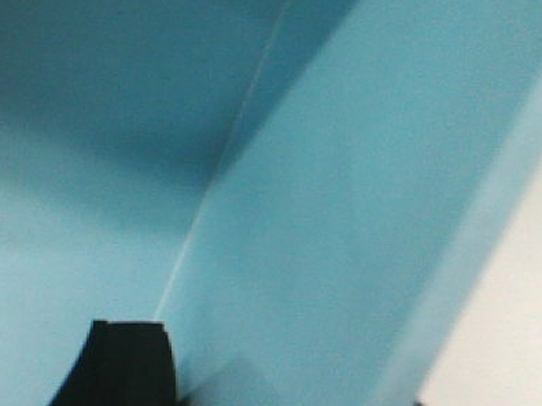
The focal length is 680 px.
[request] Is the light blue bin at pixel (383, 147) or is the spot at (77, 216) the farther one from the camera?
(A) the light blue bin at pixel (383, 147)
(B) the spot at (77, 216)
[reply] (B) the spot at (77, 216)
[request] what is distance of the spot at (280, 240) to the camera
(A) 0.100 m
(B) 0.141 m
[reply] (A) 0.100 m
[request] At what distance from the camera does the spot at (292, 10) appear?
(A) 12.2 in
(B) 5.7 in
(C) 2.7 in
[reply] (B) 5.7 in
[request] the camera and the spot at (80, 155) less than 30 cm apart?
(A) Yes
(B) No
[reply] (A) Yes
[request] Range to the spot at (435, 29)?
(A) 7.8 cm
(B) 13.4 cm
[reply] (A) 7.8 cm
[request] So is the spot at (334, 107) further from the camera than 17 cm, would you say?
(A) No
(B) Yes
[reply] (A) No
